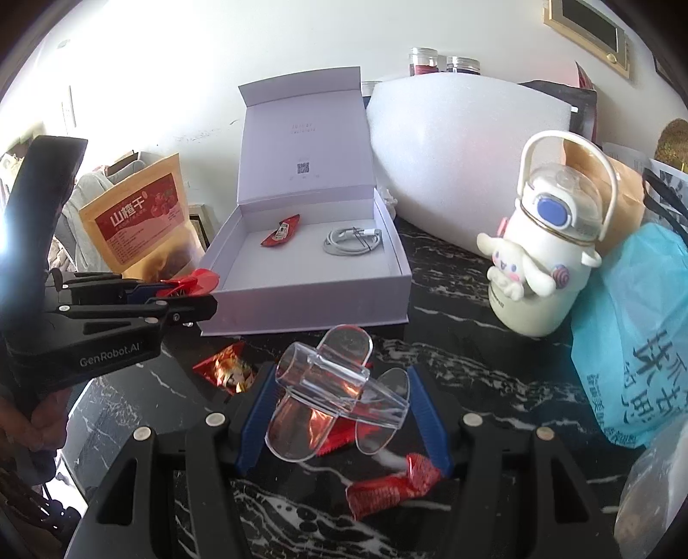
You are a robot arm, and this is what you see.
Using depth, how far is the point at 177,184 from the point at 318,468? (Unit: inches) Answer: 12.9
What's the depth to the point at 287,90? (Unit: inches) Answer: 14.6
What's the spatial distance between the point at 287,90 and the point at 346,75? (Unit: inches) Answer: 4.4
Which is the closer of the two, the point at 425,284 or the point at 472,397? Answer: point at 472,397
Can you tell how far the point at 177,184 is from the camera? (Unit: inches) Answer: 9.9
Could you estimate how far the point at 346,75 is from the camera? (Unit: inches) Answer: 13.7
